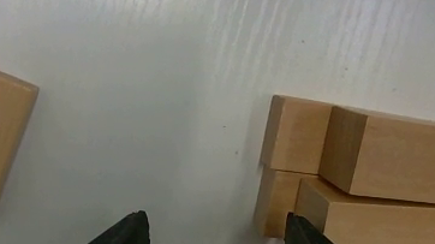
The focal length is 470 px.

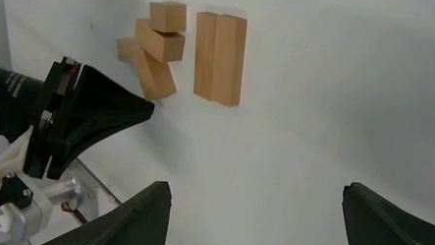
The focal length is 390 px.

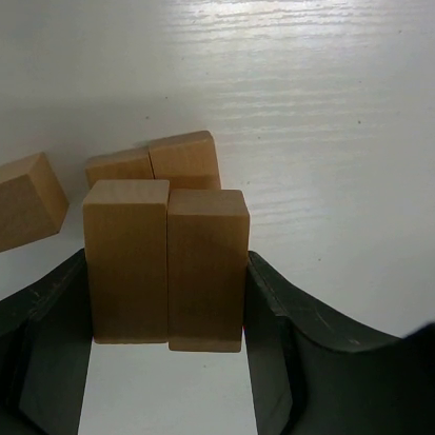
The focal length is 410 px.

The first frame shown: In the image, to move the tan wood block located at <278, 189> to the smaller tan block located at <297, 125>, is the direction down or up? up
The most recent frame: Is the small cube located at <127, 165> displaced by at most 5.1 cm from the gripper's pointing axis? Yes
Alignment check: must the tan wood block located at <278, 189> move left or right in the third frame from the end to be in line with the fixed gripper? left
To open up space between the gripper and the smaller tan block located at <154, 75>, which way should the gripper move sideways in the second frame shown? right
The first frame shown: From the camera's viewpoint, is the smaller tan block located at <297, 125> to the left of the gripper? No
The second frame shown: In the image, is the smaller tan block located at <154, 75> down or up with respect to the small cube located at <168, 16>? down
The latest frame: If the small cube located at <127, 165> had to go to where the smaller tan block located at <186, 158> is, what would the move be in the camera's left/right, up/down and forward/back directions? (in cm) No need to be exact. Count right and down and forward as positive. [2, 0, 0]
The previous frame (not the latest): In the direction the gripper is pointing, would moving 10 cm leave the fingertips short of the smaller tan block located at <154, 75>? Yes
